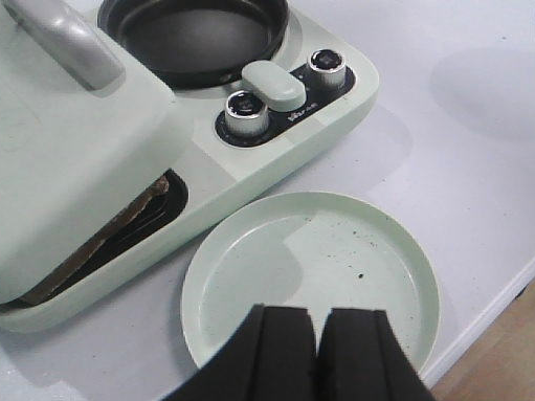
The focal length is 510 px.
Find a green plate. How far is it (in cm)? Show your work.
Pixel: (317, 251)
Edge pixels: (185, 277), (435, 283)
Span in the image = sqrt((435 - 185)**2 + (283 - 277)**2) = 250 px
Real span ~ 18.2 cm
Distance = focal length * real span / span in the image = 510 * 18.2 / 250 = 37.1 cm
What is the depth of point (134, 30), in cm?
47.5
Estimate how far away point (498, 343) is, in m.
1.196
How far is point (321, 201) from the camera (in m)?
0.421
